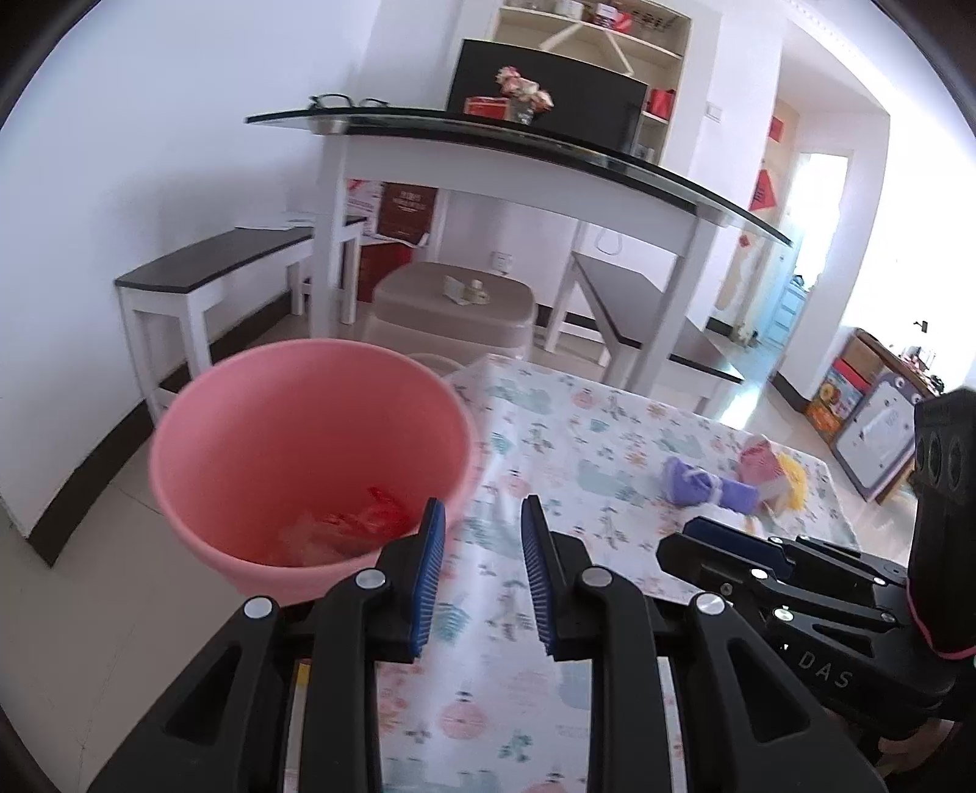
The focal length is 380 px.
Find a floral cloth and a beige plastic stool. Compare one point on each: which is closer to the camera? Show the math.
Floral cloth: pixel (486, 714), depth: about 13.9 cm
Beige plastic stool: pixel (415, 318), depth: about 55.6 cm
Compare the depths: 13.9 < 55.6
Closer to the camera: floral cloth
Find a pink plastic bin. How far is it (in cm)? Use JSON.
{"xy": [286, 430], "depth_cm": 30.3}
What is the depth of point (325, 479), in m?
0.340
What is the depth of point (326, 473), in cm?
33.7
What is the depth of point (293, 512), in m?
0.338
